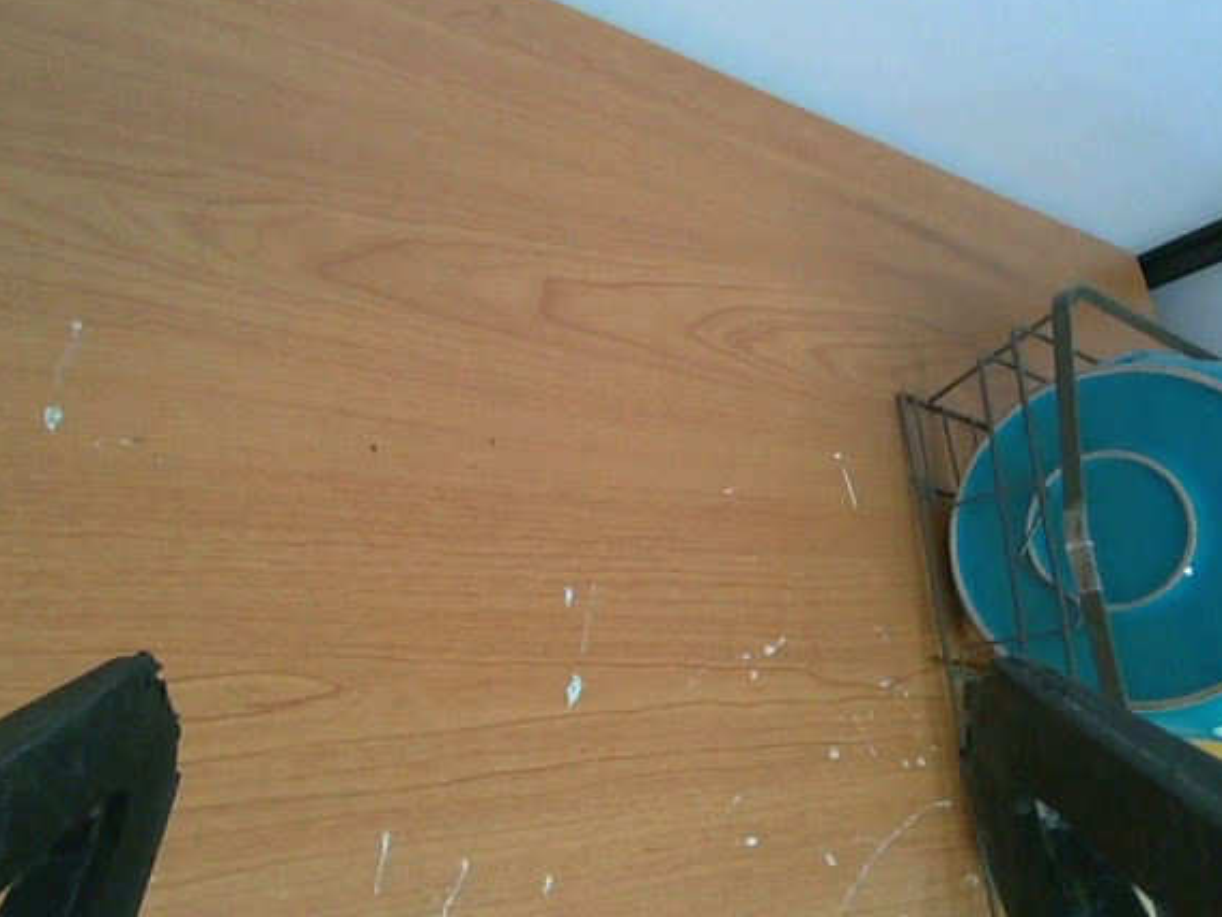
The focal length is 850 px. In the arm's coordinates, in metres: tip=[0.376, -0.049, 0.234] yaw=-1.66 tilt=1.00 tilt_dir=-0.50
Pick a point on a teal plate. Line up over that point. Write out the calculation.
Teal plate: pixel (1162, 420)
Going straight down, the gripper lands at: (202, 766)
Gap right in the image ≈ 0.400 m
Gap up in the image ≈ 0.163 m
Image right, in the arm's axes = (cos(yaw), sin(yaw)) = (cos(-1.66), sin(-1.66)) = (-0.089, -0.996)
Image up, in the arm's axes = (-sin(yaw), cos(yaw)) = (0.996, -0.089)
Move = gap right * image right + gap up * image up = 0.400 * (-0.089, -0.996) + 0.163 * (0.996, -0.089) = (0.127, -0.413) m
New position = tip + move = (0.376, -0.049) + (0.127, -0.413) = (0.503, -0.462) m
Distance to move = sqrt(0.127^2 + (-0.413)^2) = 0.432 m
Lined up already (within 0.02 m)? 0.432 >= 0.02, so no
